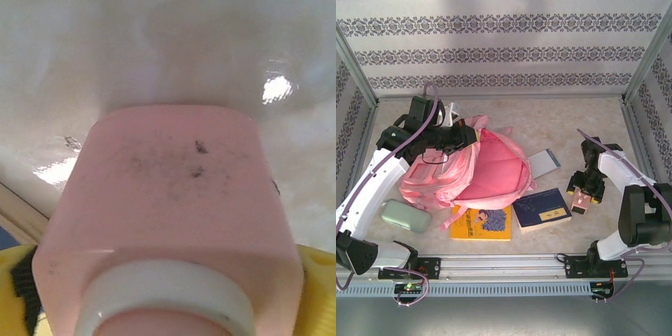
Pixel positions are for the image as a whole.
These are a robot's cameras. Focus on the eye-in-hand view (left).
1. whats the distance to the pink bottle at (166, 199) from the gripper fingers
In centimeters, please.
Roughly 3.1 cm
